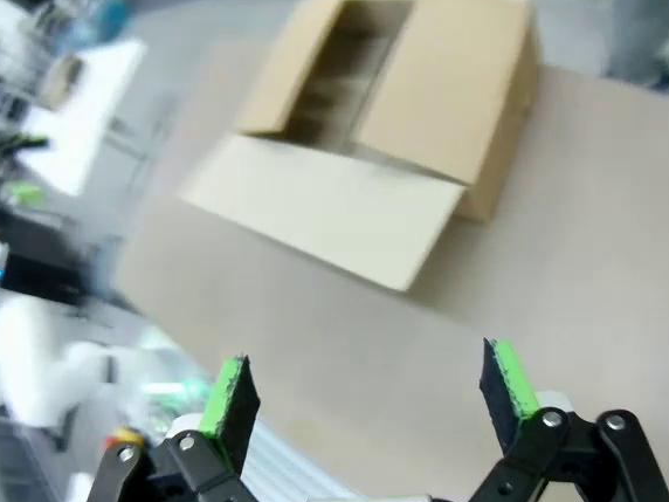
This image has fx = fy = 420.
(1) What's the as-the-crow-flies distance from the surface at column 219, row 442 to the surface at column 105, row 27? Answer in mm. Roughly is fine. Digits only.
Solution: 4113
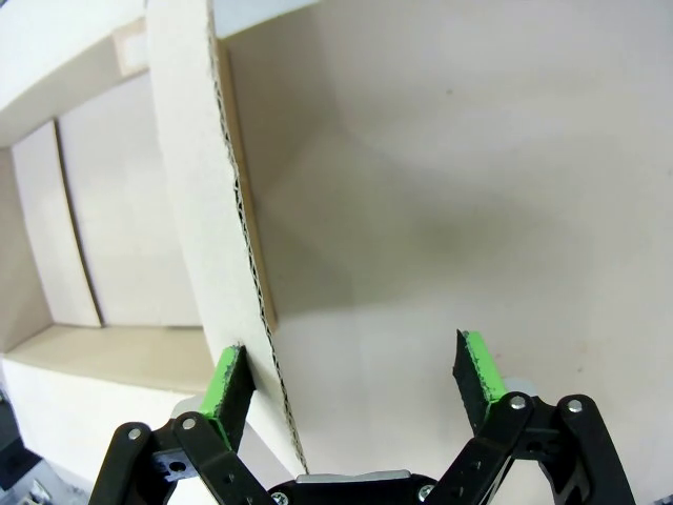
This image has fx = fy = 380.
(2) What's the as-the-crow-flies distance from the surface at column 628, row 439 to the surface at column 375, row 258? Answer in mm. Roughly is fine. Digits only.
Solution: 329
